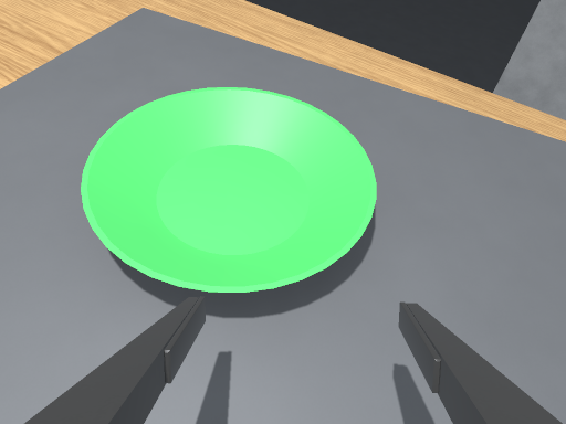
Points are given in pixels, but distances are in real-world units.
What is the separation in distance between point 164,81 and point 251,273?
0.632ft

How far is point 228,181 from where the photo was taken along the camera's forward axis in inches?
10.07

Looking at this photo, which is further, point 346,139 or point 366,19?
point 366,19

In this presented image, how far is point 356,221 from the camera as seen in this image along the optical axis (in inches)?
8.64

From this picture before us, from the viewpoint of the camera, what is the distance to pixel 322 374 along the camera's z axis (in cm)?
18.8

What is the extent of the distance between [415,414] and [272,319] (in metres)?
0.073

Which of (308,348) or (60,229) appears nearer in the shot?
(308,348)

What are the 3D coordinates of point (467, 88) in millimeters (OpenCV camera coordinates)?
(153, -102, 360)

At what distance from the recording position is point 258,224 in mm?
236

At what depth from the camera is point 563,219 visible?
0.869ft

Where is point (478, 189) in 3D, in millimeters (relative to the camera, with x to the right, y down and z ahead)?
(124, -14, 276)

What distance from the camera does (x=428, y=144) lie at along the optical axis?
303mm

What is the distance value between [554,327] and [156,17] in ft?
1.260

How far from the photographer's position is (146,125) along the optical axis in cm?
26.0

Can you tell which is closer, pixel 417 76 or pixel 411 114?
pixel 411 114

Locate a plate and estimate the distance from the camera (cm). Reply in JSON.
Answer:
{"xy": [228, 190], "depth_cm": 25.1}

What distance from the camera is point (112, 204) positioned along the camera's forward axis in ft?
0.719

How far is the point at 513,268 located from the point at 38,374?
0.236 metres
